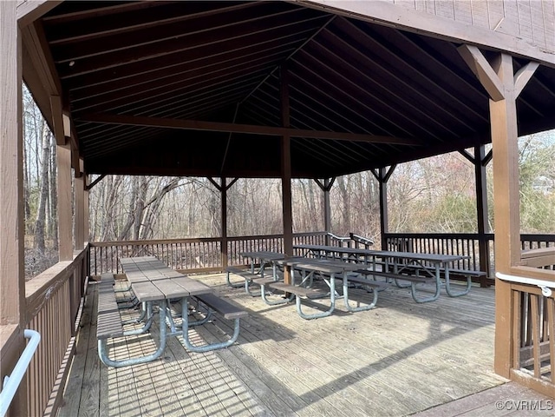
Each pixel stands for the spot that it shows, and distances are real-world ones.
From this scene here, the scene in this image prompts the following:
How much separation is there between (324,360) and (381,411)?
0.90m

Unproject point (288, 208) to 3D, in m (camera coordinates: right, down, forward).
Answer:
(0.19, 0.01, 5.80)

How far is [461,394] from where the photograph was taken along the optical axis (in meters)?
2.39

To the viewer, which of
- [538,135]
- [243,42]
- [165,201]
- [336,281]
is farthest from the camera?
[165,201]

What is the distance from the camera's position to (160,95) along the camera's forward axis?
5176 mm

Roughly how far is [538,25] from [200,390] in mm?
4415

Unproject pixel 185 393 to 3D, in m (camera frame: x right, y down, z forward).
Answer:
(-0.70, 1.41, 2.57)

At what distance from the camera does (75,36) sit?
2.74 meters

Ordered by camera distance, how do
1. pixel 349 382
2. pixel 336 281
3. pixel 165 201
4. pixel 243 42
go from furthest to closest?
1. pixel 165 201
2. pixel 336 281
3. pixel 243 42
4. pixel 349 382

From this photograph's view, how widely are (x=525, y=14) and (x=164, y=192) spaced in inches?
515

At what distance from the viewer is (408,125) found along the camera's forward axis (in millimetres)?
6703

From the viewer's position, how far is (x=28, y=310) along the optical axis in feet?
5.46

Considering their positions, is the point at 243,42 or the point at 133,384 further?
the point at 243,42

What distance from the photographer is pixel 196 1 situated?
2.92 meters

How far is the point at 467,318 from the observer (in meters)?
4.26

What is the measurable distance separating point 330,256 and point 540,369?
20.9 feet

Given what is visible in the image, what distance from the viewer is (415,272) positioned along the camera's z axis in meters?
6.86

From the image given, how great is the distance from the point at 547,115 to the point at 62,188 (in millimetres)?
6766

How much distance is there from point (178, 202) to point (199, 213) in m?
1.09

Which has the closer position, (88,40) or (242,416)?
(242,416)

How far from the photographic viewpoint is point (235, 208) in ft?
53.5

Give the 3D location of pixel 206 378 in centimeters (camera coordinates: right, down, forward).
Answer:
(-59, 142, 283)
